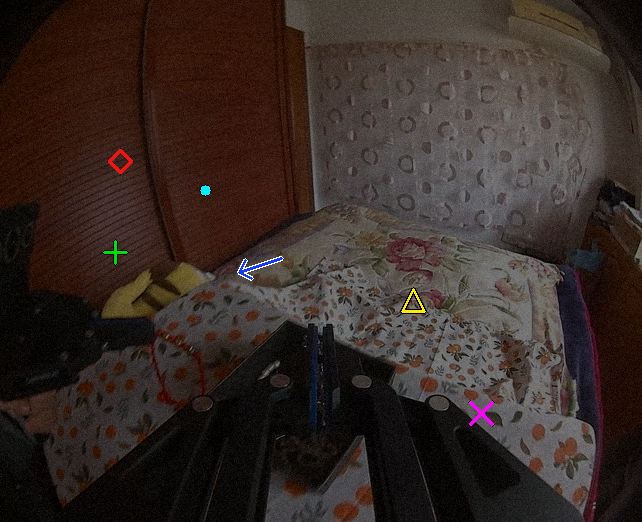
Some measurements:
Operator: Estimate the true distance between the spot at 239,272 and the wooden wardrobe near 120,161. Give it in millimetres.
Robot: 601 millimeters
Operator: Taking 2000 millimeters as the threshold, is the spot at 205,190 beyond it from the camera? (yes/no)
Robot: no
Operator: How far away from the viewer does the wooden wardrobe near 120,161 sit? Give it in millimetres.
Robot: 563 millimeters
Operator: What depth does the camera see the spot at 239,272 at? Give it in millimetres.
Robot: 839 millimeters
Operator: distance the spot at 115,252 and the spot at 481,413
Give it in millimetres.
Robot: 1015 millimeters
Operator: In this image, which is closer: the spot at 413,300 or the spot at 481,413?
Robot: the spot at 481,413
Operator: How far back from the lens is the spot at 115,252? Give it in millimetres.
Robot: 643 millimeters
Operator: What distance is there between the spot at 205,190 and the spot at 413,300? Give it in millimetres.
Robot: 855 millimeters
